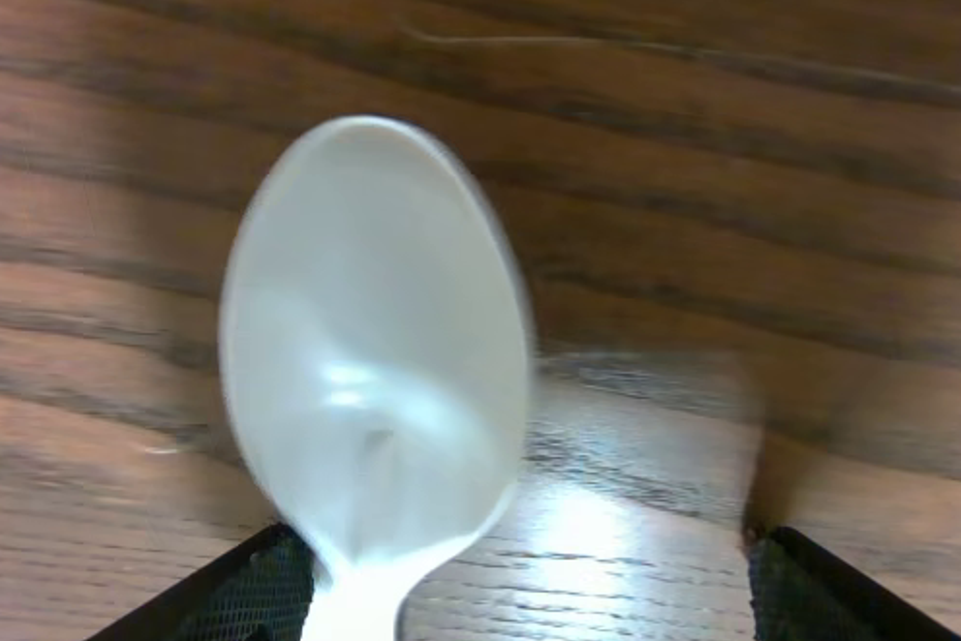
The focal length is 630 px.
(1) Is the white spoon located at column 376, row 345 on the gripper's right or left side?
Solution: Left.
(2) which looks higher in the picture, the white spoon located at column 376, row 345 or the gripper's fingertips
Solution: The white spoon located at column 376, row 345.
